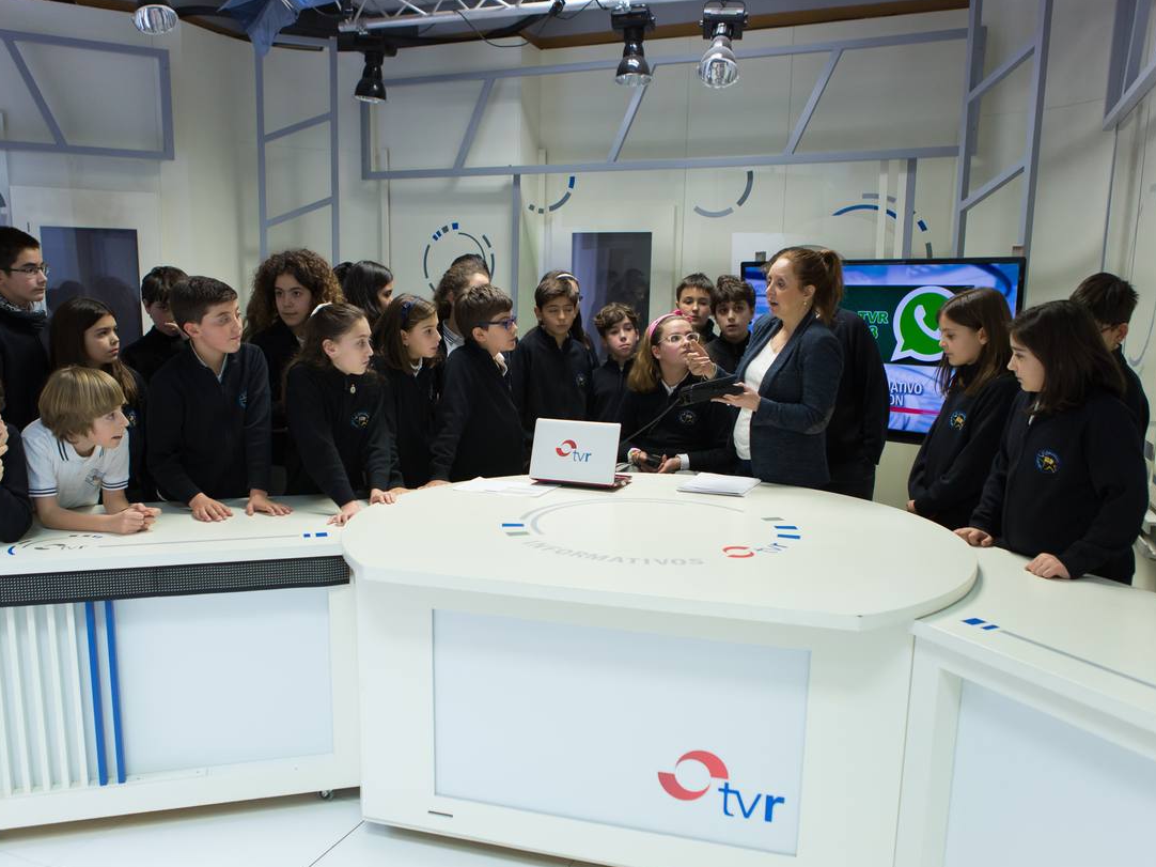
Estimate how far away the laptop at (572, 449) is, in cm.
286.5
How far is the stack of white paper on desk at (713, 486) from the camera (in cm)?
283.4
